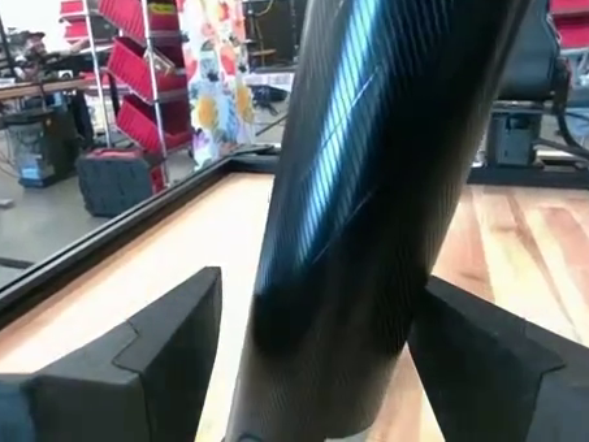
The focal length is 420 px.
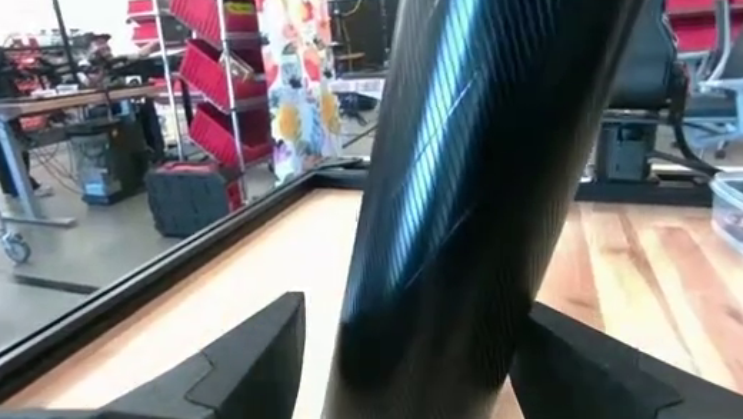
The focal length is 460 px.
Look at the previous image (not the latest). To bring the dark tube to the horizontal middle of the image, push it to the left.
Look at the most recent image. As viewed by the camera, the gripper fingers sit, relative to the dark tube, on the left.
